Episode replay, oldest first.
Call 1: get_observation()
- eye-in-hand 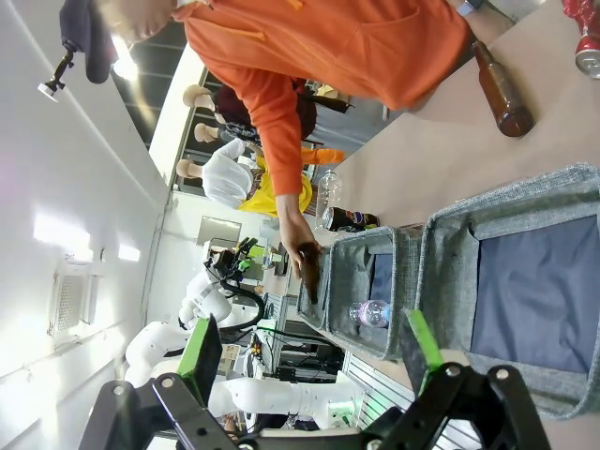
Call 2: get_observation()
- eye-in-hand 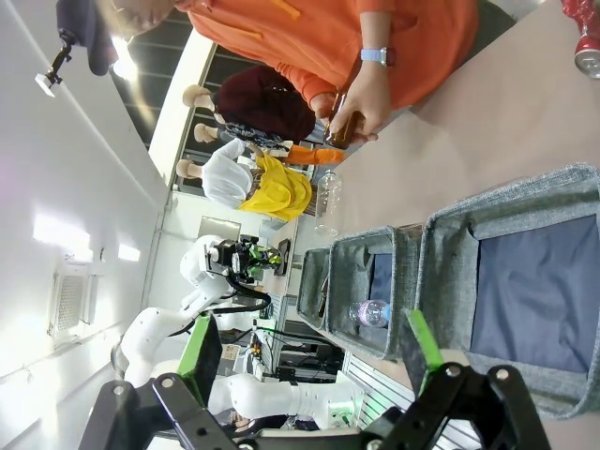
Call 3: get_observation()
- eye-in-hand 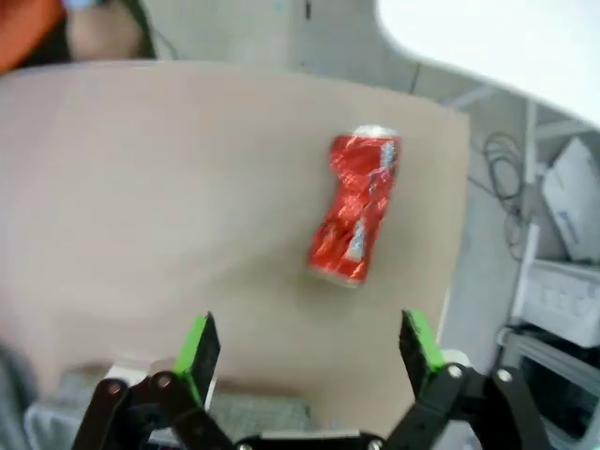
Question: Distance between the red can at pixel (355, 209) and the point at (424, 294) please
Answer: They're about 4.8 inches apart.

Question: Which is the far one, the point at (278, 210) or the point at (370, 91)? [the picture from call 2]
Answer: The point at (278, 210), by depth.

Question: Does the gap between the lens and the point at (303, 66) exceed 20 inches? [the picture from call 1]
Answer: yep

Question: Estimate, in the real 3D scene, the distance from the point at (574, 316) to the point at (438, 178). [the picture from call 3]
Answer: I get 45.8 inches.

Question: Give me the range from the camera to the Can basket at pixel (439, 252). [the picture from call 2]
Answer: Its depth is about 18.2 inches.

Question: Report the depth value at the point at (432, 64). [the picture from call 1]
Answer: Maybe 23.6 inches.

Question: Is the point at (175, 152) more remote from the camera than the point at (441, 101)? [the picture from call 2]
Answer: yep

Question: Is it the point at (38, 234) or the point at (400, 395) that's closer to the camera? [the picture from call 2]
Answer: The point at (400, 395) is nearer the lens.

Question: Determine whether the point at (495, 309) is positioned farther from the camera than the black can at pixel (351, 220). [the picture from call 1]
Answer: nope

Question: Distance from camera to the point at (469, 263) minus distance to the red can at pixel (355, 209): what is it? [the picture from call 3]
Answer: Roughly 39.0 inches farther from the camera.

